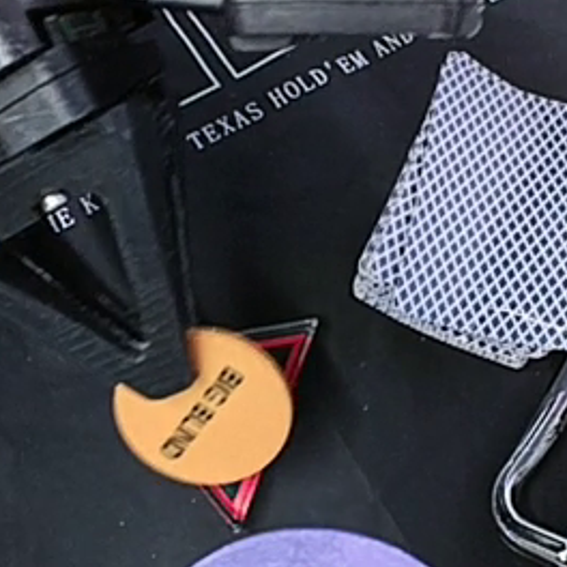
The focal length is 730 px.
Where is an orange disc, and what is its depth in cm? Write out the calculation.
Pixel: (215, 432)
Edges: (145, 462), (274, 362)
Span in pixels = √((274 − 145)² + (462 − 362)²) = 163 px
True span ≈ 4.8 cm
Distance from the camera = focal length × true span / span in pixels = 730 × 4.8 / 163 = 21.5 cm
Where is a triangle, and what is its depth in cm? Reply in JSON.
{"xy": [291, 349], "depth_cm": 22.8}
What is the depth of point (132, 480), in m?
0.22
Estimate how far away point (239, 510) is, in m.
0.21
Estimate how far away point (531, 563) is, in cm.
21.3
